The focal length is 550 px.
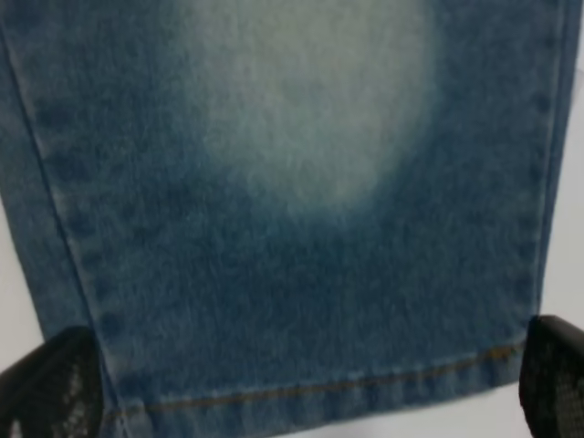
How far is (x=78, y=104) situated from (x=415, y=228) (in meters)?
0.131

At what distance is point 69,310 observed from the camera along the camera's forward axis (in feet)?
0.598

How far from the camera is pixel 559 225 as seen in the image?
247 millimetres

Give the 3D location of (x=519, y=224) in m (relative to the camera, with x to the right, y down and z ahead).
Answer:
(0.096, 0.002, 0.238)

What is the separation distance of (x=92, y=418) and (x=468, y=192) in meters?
0.171

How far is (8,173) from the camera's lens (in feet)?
0.568

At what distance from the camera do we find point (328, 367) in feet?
0.702

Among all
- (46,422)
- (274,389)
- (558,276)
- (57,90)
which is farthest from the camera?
(558,276)

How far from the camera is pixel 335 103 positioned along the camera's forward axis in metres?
0.205

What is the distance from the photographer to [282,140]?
0.200m

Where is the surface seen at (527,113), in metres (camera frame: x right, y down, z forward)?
(0.098, -0.044, 0.234)

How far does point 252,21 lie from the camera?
7.57 inches

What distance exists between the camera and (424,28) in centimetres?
21.5

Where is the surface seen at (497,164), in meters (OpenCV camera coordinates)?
(0.084, -0.023, 0.232)

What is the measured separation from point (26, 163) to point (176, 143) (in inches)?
1.81

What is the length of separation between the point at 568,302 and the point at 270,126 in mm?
160

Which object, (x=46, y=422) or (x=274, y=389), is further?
(x=274, y=389)

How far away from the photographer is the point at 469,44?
22.2cm

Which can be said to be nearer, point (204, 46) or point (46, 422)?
point (46, 422)

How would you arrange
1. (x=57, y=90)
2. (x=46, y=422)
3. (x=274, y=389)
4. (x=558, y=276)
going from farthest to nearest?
(x=558, y=276), (x=274, y=389), (x=57, y=90), (x=46, y=422)

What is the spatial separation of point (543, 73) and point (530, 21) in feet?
0.072
